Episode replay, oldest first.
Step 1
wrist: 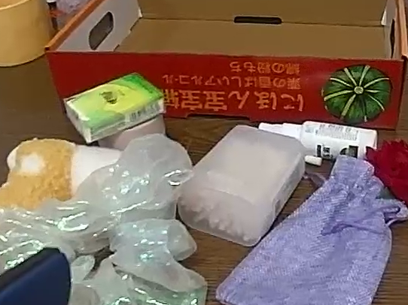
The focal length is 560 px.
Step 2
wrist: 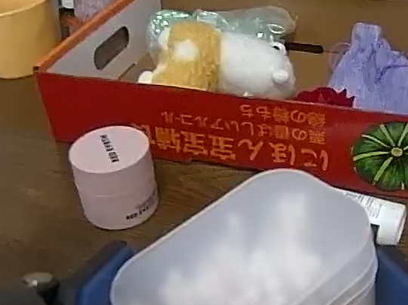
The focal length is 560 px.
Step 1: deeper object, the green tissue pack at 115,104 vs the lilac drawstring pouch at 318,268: green tissue pack
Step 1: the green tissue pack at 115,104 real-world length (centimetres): 7.3
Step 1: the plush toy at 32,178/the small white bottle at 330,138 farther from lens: small white bottle
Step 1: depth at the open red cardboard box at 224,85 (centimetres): 49.0
